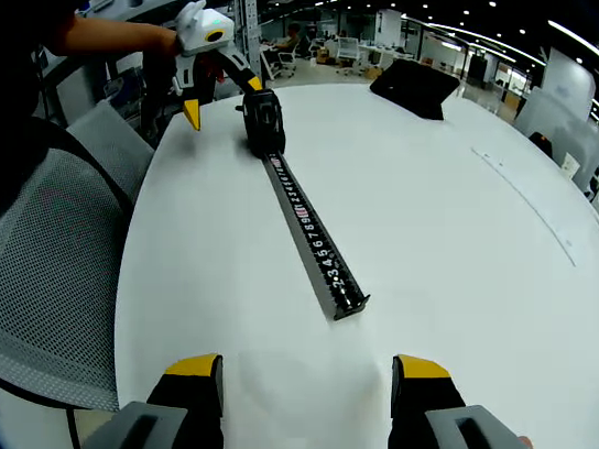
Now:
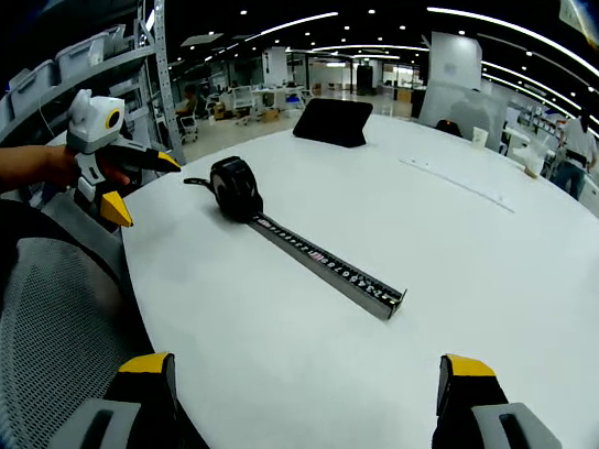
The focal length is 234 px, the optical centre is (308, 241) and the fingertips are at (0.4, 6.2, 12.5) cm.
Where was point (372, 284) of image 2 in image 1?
[339, 268]
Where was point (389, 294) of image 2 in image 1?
[351, 290]
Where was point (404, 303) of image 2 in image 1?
[363, 310]
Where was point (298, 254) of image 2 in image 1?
[286, 204]
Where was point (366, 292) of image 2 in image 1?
[324, 275]
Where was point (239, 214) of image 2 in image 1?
[257, 147]
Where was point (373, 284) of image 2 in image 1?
[340, 269]
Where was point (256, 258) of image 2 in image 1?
[250, 196]
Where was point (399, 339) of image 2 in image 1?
[336, 346]
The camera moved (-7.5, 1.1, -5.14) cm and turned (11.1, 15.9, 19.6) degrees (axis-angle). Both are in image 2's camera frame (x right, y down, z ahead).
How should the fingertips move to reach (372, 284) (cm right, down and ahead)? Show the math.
In image 1: (339, 268)
Lens distortion: small
Corrected for the turn = (339, 268) rotated by (-11.1, -15.9, -19.6) degrees = (290, 313)
Disparity in x = 290 - 372 = -82 px
Pixels from centre = 290 - 308 = -18 px
Depth = (focal length * move right - pixels from centre * move ahead) / disparity = (234 * (-7.5) - (-18) * (-5.14)) / (-82) = (-1755 - 92.52) / (-82) = -1847.52 / (-82) = 22.5 cm
Right of the camera ~ 6.5 cm
Down from the camera ~ 4.3 cm
Offset = (right, down, depth) - fingertips = (6.5, 4.3, 22.5) - (0.4, 6.2, 12.5) = (6.1, -1.9, 10.0) cm
Is that point where the fingertips would close? no
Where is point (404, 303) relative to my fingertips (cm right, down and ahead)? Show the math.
In image 1: (363, 310)
Lens distortion: too large to triangulate
Estimated depth ~ 21.3 cm
Right of the camera ~ 9.6 cm
Down from the camera ~ 6.1 cm
Offset = (right, down, depth) - fingertips = (9.6, 6.1, 21.3) - (0.4, 6.2, 12.5) = (9.2, -0.1, 8.8) cm
Is that point where the fingertips would close? no
